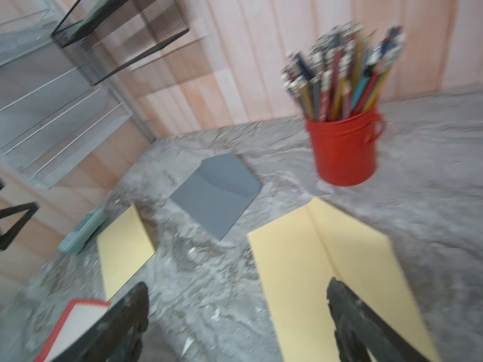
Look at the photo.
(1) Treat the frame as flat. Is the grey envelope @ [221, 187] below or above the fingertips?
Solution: above
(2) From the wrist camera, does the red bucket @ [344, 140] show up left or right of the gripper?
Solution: right
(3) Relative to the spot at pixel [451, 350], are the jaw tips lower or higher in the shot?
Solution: higher
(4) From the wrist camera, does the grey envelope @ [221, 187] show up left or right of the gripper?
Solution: left
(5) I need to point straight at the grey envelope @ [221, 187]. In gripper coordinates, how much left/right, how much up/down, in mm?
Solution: 49mm left / 137mm down
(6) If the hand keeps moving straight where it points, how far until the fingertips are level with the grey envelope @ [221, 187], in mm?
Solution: 344mm
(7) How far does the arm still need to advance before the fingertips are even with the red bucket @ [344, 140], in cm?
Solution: 20.1cm
